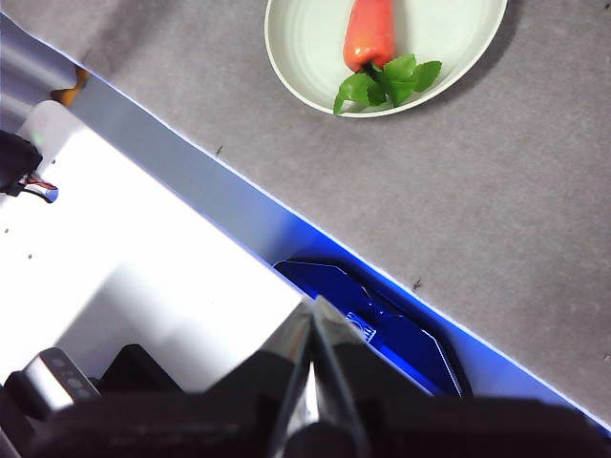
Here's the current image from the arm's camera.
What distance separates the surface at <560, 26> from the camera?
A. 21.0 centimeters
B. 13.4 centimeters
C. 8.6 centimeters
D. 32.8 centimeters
D
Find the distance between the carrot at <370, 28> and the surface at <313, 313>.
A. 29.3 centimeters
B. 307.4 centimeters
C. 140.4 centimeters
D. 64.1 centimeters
A
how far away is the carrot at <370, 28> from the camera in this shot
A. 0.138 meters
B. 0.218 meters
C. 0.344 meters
C
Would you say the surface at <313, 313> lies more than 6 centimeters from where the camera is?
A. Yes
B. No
A
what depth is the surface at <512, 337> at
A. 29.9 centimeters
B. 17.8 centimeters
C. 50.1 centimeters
A
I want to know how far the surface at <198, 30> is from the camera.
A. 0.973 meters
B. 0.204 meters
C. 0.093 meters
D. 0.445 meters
D
